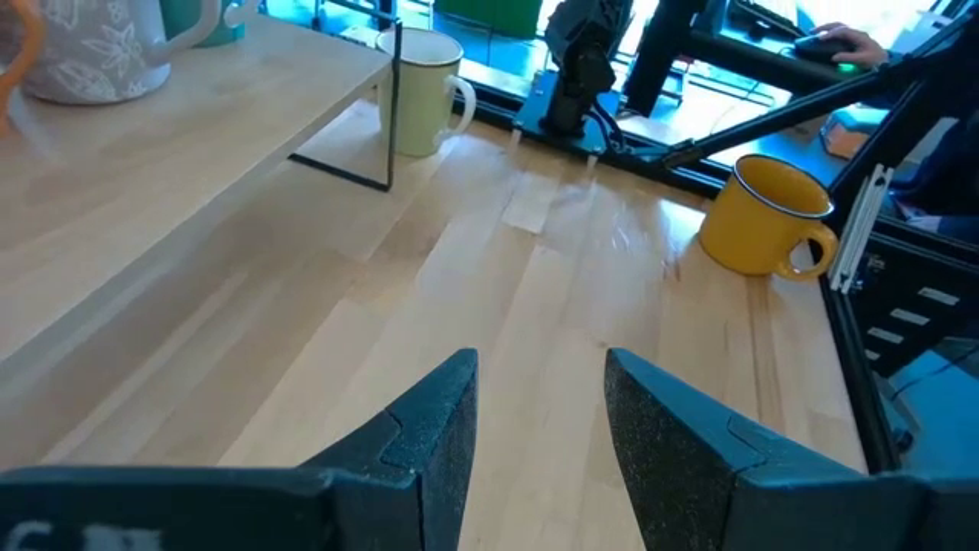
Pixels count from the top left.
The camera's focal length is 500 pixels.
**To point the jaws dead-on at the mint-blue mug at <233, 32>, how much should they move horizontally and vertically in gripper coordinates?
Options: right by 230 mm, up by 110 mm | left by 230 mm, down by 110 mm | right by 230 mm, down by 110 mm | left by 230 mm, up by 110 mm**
left by 230 mm, up by 110 mm

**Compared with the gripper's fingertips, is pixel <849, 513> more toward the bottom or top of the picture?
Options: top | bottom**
bottom

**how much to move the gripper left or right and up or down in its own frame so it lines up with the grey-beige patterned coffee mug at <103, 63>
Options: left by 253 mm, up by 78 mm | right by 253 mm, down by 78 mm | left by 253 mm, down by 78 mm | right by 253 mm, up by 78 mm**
left by 253 mm, up by 78 mm

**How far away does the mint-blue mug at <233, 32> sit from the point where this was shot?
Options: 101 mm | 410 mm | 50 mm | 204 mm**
410 mm

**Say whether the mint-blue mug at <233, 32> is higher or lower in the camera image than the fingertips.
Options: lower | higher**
higher

